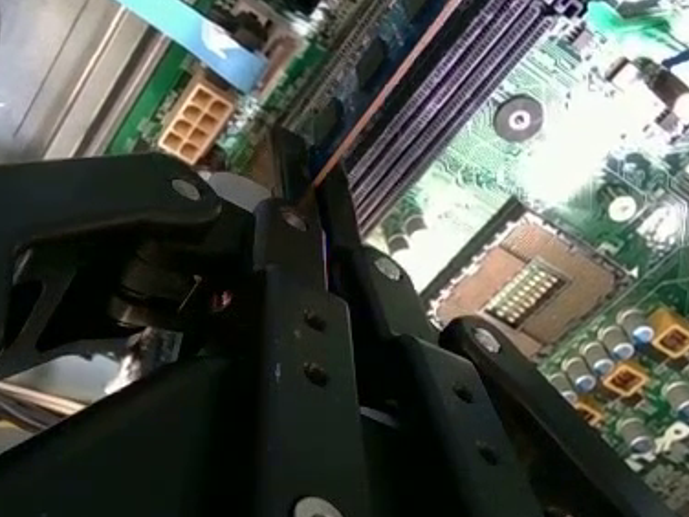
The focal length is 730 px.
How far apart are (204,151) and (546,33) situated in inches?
3.30

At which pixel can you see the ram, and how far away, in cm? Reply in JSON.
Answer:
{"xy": [400, 65], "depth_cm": 16.1}

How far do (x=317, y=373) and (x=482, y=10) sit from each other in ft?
0.342

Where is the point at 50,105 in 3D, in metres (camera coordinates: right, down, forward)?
(-0.077, -0.040, 0.181)

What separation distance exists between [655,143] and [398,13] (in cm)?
7.7

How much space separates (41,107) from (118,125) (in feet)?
0.087

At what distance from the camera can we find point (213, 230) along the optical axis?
0.113 metres

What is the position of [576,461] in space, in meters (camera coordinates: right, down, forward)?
(0.030, 0.026, 0.101)

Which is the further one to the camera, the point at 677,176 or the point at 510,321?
the point at 510,321

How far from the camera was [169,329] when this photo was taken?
11.3 cm

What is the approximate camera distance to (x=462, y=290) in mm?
208

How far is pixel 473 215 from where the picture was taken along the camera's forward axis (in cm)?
19.6

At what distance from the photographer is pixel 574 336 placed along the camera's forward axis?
8.82 inches

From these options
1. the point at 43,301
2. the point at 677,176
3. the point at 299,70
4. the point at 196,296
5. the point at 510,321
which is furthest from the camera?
the point at 510,321

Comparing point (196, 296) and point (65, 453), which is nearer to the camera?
point (65, 453)

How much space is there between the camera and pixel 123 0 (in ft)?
0.456

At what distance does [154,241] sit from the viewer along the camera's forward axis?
10.4 cm

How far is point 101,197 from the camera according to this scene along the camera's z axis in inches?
3.77
